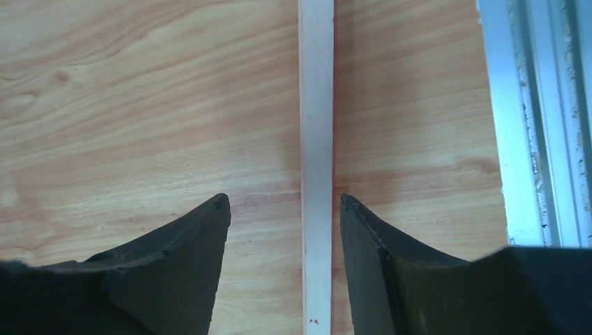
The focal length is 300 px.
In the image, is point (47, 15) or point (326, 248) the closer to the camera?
point (326, 248)

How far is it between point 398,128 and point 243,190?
102 millimetres

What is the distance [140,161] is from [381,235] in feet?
0.592

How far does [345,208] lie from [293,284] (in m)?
0.100

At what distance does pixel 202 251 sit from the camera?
10.7 centimetres

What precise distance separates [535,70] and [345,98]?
10.1 centimetres

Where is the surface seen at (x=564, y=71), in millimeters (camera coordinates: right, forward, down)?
(143, 160, -51)

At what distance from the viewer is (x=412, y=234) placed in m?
0.178

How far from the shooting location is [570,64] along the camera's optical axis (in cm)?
15.8

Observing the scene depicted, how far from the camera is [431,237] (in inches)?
6.94

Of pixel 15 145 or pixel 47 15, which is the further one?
pixel 15 145

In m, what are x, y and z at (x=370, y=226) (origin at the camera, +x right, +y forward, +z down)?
(0.024, 0.099, 0.019)

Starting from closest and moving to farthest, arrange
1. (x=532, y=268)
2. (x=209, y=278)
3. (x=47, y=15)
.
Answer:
(x=532, y=268)
(x=209, y=278)
(x=47, y=15)

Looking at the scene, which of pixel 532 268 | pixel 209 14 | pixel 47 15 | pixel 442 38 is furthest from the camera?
pixel 47 15

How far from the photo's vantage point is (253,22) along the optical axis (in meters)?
0.173

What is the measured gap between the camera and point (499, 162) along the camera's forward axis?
161mm

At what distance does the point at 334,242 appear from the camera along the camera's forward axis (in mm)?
189

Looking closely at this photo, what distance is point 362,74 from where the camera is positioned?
166 mm

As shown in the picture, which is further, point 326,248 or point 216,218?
point 326,248

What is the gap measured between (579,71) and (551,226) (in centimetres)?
8.7

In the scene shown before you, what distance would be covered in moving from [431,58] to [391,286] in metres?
0.135

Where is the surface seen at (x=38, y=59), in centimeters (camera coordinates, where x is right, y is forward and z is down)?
(-18.2, 20.8, -7.7)

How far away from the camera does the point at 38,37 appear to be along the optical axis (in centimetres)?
20.5
